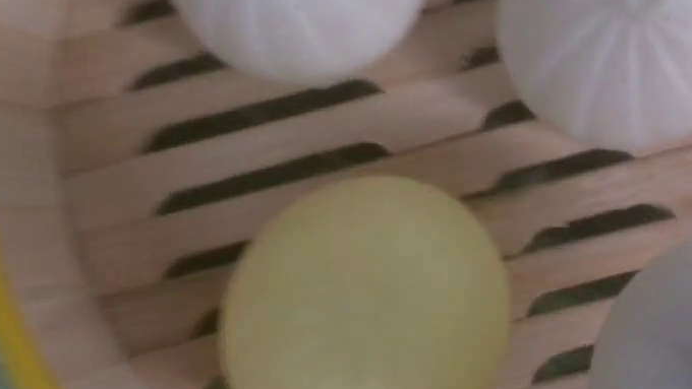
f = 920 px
Give me the range from the camera to the yellow bun @ (364, 317). Tell me briefly.
The depth is 0.167 meters.

What distance separates the spot at (555, 156) from the camera? Tell me briefly.
0.196 meters from the camera.

Can you tell how far the spot at (60, 208) is from the camera? Tell me briefly.
I'd say 0.206 meters.

how far is the yellow bun @ (364, 317) from the spot at (375, 234) in real life
Tell me briefly.
About 0.016 meters apart.

From the camera, how far is the spot at (375, 234)? Tell me briefly.
Maybe 0.171 meters.

is the camera less than 0.081 meters away from the spot at (36, 181)
(yes/no)
No

What's the camera depth reading for the spot at (448, 361)? Tell me briefly.
Estimated at 0.165 meters.

Distance between the spot at (36, 181) and the spot at (60, 208) please
Tell me briefly.
I get 0.010 meters.

